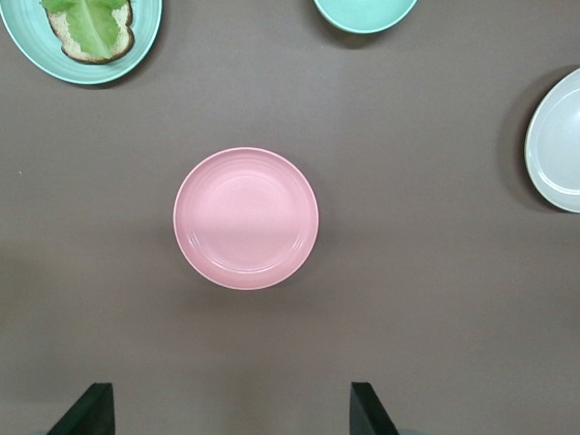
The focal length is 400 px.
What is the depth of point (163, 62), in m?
0.518
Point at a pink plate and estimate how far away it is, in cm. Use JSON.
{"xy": [245, 216], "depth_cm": 56.7}
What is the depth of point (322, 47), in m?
0.513
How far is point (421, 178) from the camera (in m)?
0.554
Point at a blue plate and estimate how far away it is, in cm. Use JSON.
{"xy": [357, 9], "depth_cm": 48.5}
